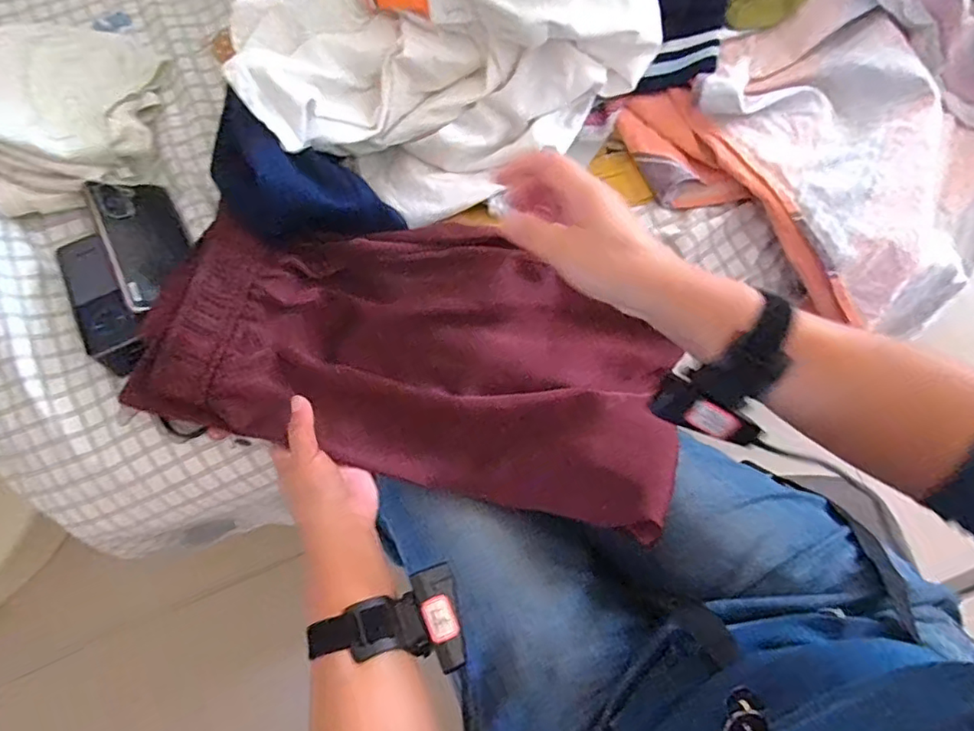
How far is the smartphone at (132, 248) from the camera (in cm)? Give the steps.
Opposite edges: (92, 182), (142, 314)
Actual span parallel to the image plane: about 13.4 cm
Span in pixels = sqrt((142 - 92)^2 + (314 - 182)^2) = 141 px
Focal length: about 560 px
Depth = focal length * actual span / span in pixels = 560 * 13.4 / 141 = 53.2 cm
